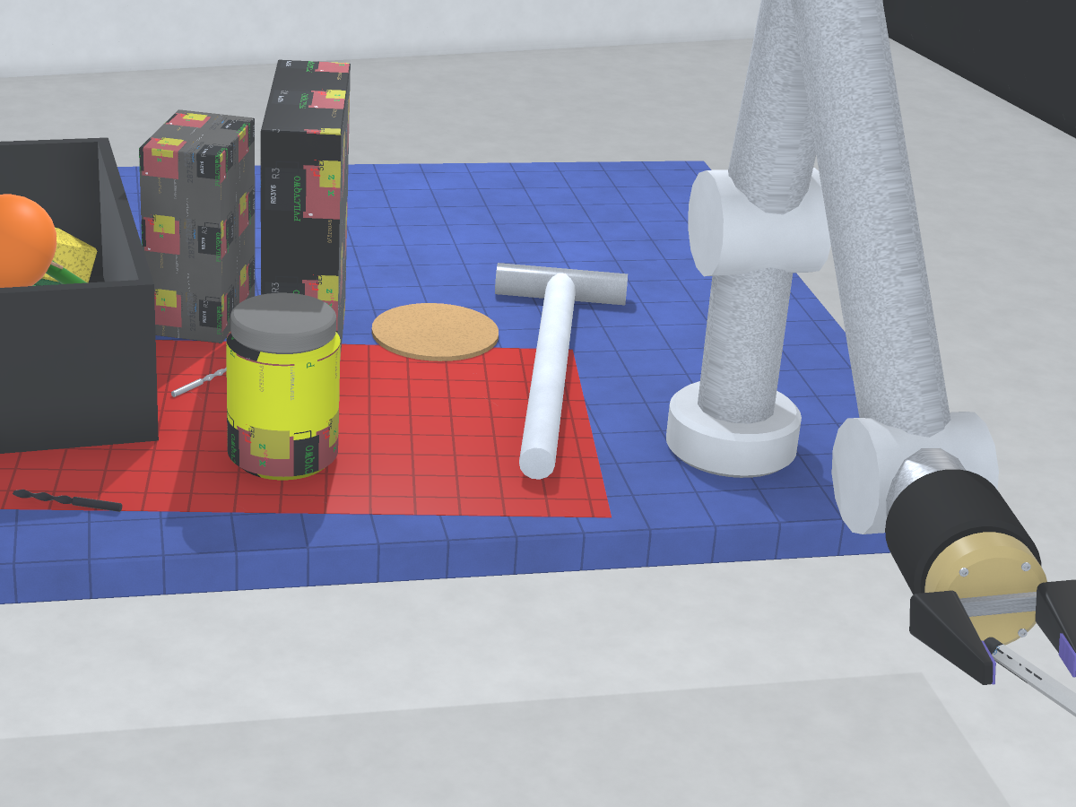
(1) Camera-to-spot at pixel 252,32 range? (in feet) Tell me briefly.
Solution: Estimated at 15.8 feet.
(2) Which one is farther, camera-wise: the coaster located at 435,332 or the jar located at 282,386? Tell me briefly.
Solution: It would be the coaster.
(3) camera to the hammer located at 552,346 distance pls
(in feet) Tell me briefly.
Solution: It's 4.8 feet away.
(4) Which one is closer up, the spot at pixel 69,225 or the spot at pixel 783,277? Tell me briefly.
Solution: Closer: the spot at pixel 783,277
(5) Tell me: the spot at pixel 310,432 or the spot at pixel 221,326, which is nearer the camera? Tell me briefly.
Solution: The spot at pixel 310,432, by the look of it.
(6) Less than 2.1 feet between the lens and the spot at pixel 148,170?
Solution: no
(7) distance from camera to the spot at pixel 122,267? (in feet) Tell me briefly.
Solution: 4.6 feet or so.
